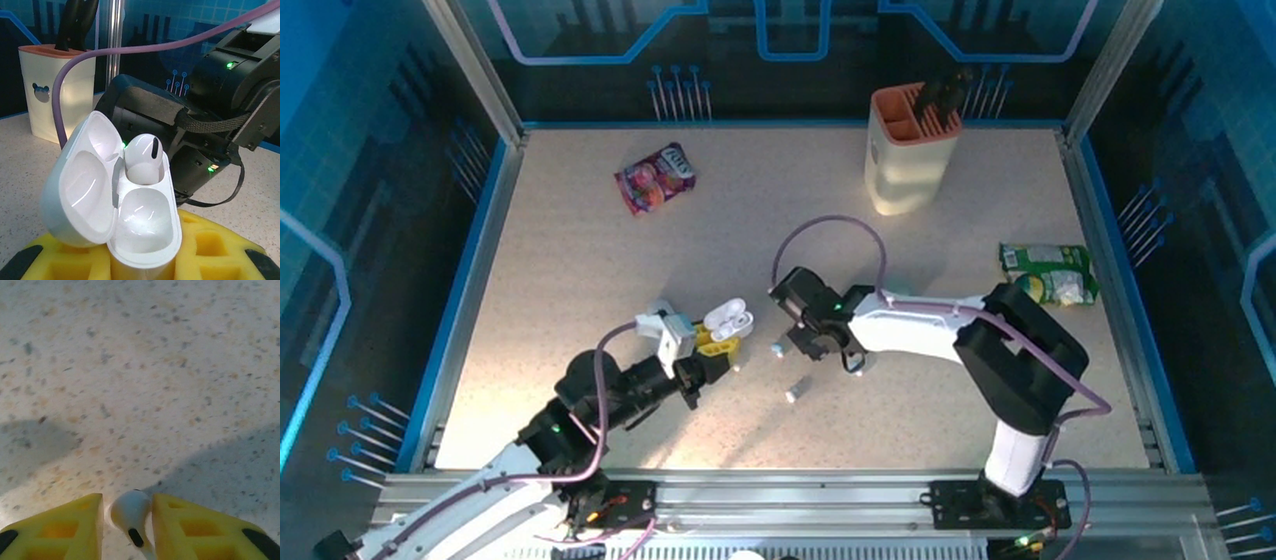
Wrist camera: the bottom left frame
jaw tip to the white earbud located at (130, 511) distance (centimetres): 0.7
